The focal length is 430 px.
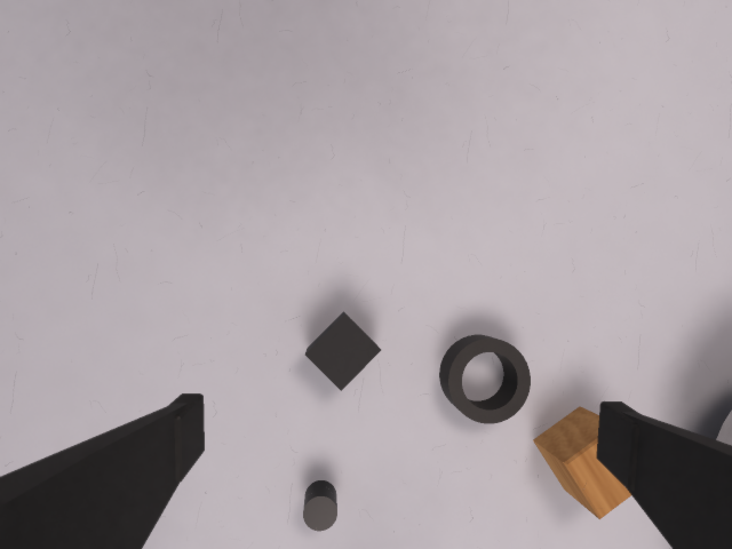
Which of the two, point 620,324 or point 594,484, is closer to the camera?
point 594,484

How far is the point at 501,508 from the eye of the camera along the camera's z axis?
0.255 metres

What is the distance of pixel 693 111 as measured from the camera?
275 millimetres

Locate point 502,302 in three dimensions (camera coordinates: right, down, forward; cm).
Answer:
(8.3, 1.7, 25.9)

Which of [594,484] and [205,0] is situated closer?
[594,484]

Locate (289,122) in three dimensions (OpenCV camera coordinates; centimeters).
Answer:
(-4.5, -8.9, 25.0)

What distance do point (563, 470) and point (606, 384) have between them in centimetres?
6.4

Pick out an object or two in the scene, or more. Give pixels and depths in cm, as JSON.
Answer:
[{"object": "block", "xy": [342, 350], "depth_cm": 22.2}, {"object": "cap", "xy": [320, 506], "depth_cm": 22.6}]

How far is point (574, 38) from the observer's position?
0.881ft

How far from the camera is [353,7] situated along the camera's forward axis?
0.256 metres

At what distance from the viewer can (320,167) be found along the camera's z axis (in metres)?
0.251

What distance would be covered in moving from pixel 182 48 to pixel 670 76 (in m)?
0.302

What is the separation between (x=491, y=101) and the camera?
262 millimetres

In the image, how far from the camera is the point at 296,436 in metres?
0.245

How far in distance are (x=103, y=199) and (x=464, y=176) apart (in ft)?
0.685

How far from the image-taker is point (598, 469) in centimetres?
22.4

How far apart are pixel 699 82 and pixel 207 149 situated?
1.024ft
